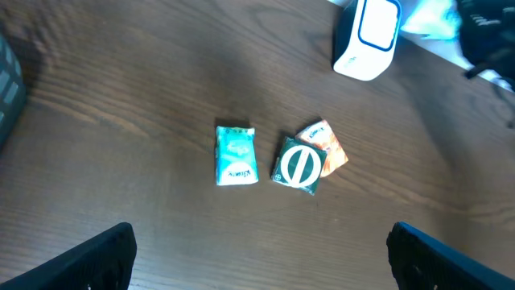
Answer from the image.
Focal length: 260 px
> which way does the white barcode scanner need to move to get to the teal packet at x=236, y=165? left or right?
left
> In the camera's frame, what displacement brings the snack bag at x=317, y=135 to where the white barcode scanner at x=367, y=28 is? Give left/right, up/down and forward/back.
8.6 centimetres to the right; 17.3 centimetres up; 2.6 centimetres forward
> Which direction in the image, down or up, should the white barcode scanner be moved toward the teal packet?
down
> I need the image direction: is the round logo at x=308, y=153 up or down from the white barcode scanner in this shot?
down
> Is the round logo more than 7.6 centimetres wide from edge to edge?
no
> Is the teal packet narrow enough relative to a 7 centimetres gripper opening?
yes
